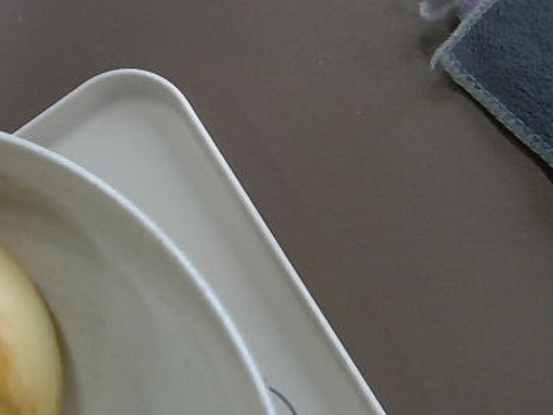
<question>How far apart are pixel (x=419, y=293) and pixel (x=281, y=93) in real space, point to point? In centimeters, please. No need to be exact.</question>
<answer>10 cm</answer>
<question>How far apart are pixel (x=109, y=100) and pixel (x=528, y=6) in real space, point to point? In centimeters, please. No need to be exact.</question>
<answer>18 cm</answer>
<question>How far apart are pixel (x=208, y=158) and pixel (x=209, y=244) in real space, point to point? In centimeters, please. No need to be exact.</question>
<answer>4 cm</answer>
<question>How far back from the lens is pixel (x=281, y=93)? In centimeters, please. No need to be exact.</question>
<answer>30 cm</answer>
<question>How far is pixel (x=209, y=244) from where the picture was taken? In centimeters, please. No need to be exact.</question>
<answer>29 cm</answer>
